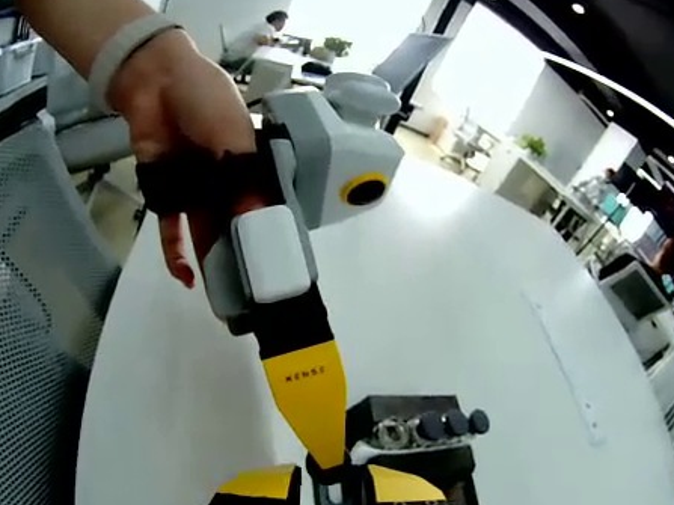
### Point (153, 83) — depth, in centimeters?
12.9 cm

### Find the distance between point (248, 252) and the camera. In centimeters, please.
10.5 cm

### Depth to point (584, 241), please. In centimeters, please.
358.8 cm

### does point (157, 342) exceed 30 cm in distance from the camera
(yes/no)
no

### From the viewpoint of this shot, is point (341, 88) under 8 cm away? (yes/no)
no

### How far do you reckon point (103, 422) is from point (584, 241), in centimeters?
504.3 cm

